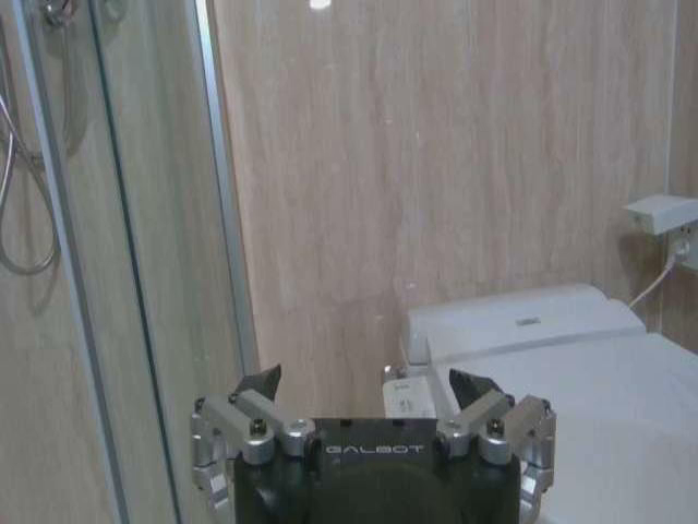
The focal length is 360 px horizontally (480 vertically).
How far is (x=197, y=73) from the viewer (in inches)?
30.49

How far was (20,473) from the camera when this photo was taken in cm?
92.0

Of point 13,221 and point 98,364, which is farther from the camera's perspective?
point 13,221

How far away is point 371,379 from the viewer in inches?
35.93

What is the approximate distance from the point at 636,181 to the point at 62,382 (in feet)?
4.85

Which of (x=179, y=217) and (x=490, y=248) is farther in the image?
(x=490, y=248)

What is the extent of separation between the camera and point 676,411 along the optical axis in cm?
48.2

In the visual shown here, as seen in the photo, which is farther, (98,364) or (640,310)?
(640,310)

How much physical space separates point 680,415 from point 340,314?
0.63 metres

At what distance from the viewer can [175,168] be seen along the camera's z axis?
0.78m

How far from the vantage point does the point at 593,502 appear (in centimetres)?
42.1

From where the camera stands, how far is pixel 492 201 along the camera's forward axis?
2.827 feet

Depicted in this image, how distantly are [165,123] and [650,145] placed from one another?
1.13m

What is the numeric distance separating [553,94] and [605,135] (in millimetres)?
152

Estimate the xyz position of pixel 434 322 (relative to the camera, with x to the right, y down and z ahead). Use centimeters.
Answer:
(16.6, 8.4, 72.2)

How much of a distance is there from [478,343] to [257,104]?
61.5cm

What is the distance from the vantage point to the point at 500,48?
0.81 m

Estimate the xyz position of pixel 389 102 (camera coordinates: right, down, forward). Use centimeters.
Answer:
(8.5, -28.8, 82.4)

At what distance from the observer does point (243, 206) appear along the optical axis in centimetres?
84.9

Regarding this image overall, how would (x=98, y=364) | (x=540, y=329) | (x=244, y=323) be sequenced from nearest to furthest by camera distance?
1. (x=98, y=364)
2. (x=540, y=329)
3. (x=244, y=323)

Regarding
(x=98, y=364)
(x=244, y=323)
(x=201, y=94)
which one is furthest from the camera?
(x=244, y=323)

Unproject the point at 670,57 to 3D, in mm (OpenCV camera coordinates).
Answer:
(744, -370, 828)

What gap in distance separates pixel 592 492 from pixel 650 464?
83 millimetres
